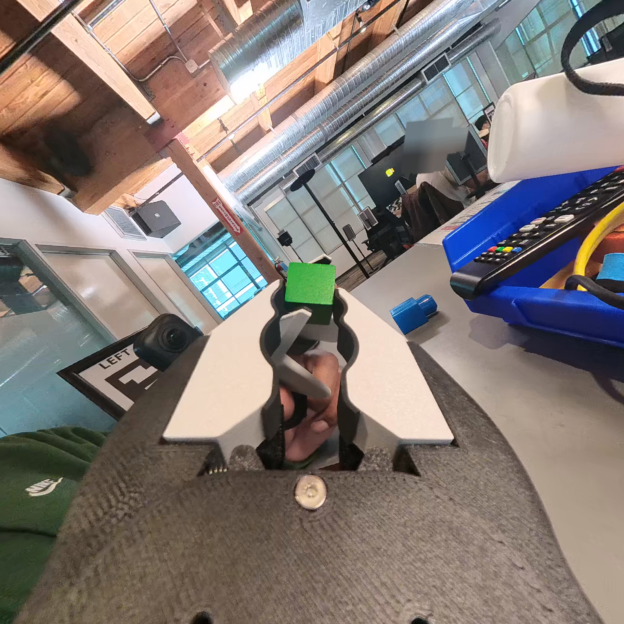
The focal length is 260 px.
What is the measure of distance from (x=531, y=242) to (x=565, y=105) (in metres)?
0.094

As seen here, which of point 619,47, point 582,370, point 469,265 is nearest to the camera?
point 582,370

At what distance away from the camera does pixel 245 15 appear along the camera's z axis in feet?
7.633

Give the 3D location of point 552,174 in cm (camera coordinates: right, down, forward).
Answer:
(20.5, -11.7, 22.3)

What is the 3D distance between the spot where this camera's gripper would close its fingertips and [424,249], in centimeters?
62.6

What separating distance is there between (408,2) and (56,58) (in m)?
4.769

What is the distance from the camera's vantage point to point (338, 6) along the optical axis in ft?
7.273

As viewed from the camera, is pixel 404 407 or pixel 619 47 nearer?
pixel 404 407

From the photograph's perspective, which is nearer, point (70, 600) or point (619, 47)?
point (70, 600)

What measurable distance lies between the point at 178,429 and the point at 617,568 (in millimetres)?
168

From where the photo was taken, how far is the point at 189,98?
270.2 cm

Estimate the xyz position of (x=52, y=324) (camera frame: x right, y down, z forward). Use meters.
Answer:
(-1.854, 0.092, 1.870)

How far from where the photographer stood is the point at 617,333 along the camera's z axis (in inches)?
5.49

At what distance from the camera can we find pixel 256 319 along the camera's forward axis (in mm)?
102

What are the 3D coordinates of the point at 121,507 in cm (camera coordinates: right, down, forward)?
(-3.7, 3.8, 5.1)

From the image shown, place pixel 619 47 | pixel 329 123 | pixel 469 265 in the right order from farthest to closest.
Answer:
pixel 329 123 > pixel 619 47 > pixel 469 265

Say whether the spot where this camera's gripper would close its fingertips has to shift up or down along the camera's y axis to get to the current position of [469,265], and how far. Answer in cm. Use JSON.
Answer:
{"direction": "up", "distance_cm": 2.7}

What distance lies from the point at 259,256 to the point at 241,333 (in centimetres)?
308.0

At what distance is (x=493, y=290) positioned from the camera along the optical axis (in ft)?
0.713

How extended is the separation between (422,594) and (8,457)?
0.387 m

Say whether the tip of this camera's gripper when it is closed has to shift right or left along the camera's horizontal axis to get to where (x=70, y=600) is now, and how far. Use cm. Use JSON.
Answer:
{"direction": "left", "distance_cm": 3.4}

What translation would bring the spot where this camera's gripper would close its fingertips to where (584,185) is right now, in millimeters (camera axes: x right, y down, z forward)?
(255, -102, 91)

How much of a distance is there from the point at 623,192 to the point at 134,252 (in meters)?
4.055

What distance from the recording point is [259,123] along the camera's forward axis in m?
4.541

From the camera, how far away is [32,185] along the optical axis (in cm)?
243.2

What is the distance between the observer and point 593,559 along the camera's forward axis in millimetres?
105

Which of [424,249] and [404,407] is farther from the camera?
[424,249]
